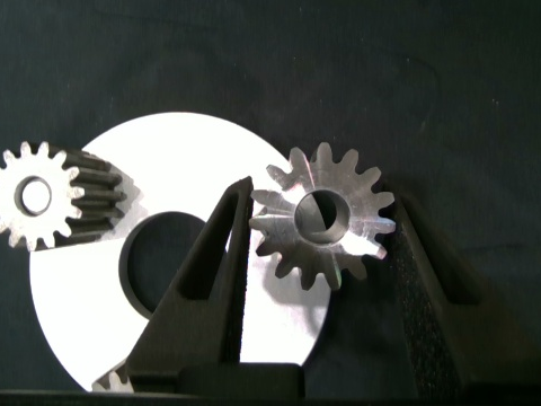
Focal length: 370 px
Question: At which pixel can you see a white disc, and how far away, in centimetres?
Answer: (x=71, y=316), 16.7 centimetres

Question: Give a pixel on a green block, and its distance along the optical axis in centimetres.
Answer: not in the image

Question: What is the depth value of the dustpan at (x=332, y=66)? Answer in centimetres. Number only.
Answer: not visible

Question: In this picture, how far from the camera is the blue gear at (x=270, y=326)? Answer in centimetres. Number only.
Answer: can't see any blue gear

